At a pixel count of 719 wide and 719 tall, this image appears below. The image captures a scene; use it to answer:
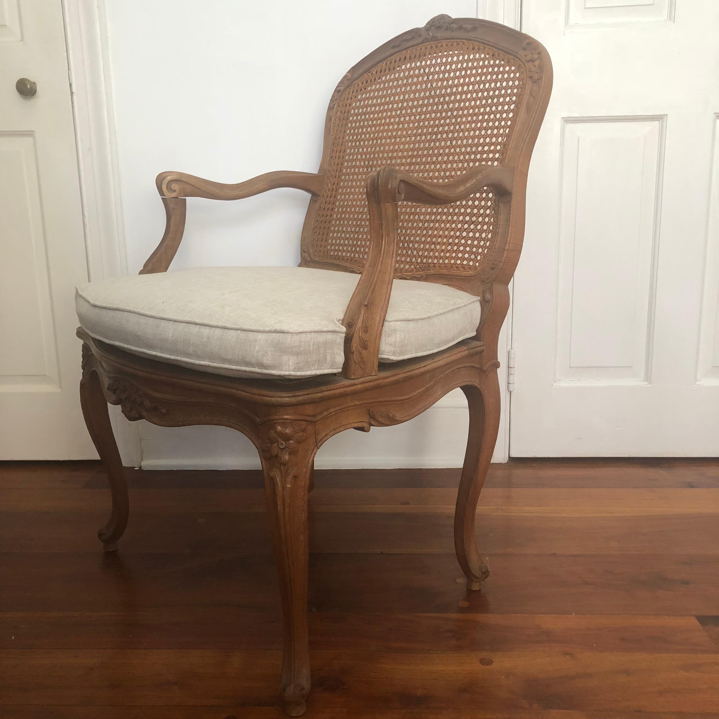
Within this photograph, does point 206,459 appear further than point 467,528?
Yes

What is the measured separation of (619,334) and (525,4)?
854 mm

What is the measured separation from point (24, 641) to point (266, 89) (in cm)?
126

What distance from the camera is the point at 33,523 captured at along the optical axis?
1354 millimetres

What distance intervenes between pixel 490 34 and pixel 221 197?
61cm

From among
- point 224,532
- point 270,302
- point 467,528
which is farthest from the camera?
point 224,532

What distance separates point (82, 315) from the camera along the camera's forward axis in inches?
39.5

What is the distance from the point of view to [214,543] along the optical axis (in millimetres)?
1252

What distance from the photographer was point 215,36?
4.74 feet

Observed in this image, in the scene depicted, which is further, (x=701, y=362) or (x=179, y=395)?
(x=701, y=362)

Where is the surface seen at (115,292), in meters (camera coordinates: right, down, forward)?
(-0.38, -0.11, 0.95)

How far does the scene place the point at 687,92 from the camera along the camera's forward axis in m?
1.47

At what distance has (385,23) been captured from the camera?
144 cm

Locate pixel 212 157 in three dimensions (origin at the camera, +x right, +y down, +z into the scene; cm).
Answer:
(-37, -50, 150)

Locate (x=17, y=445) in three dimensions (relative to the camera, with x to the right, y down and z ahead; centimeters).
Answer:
(-95, 24, 168)

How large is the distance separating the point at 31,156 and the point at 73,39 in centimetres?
30

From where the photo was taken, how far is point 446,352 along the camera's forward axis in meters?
0.93

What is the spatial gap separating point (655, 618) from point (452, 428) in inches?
28.0

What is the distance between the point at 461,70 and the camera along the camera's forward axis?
3.88 ft

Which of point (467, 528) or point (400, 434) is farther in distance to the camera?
point (400, 434)

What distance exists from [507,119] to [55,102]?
1.11 m

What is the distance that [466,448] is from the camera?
1165mm

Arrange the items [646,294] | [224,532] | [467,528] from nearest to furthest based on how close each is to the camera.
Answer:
[467,528], [224,532], [646,294]
